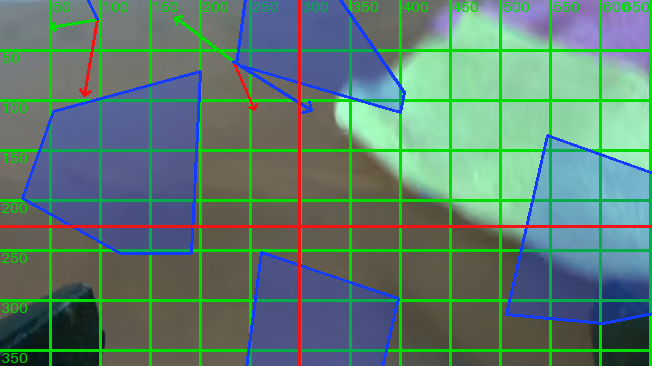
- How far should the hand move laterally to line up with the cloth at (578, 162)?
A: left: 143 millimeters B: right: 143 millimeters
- B
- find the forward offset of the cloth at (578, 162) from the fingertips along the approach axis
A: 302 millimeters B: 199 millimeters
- B
